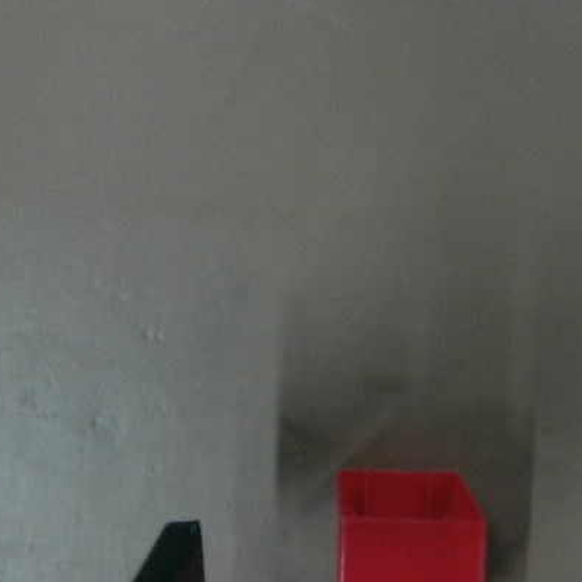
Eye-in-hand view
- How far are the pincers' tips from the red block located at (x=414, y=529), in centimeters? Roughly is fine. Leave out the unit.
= 2
